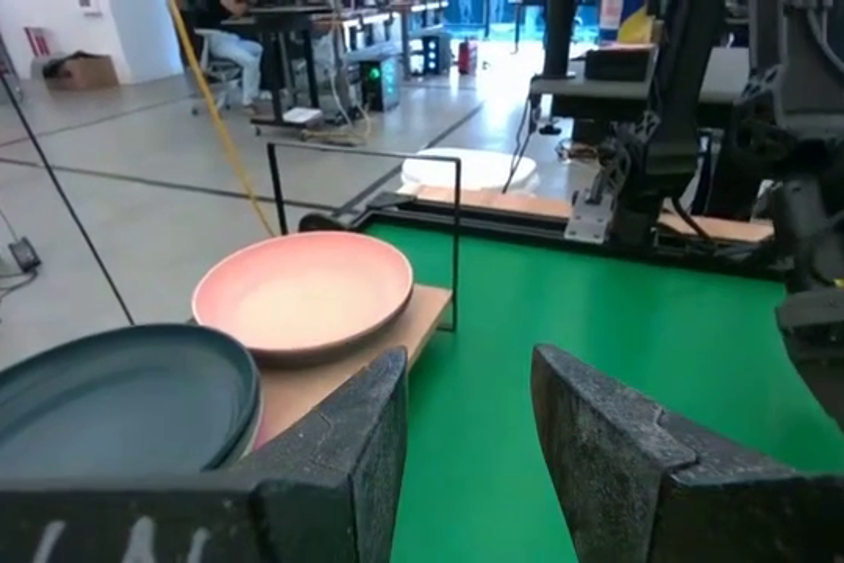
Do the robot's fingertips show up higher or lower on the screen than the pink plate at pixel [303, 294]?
Lower
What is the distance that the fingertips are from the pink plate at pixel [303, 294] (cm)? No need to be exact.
Approx. 42 centimetres
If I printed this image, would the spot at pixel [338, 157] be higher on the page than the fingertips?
Yes
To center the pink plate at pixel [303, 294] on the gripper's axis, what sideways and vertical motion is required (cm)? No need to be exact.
13 centimetres left, 13 centimetres down
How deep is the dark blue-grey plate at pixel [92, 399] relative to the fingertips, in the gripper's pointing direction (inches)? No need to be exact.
Approx. 8 inches
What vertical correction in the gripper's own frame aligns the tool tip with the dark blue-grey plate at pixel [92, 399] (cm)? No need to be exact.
14 centimetres down
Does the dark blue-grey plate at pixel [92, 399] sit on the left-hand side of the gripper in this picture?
Yes
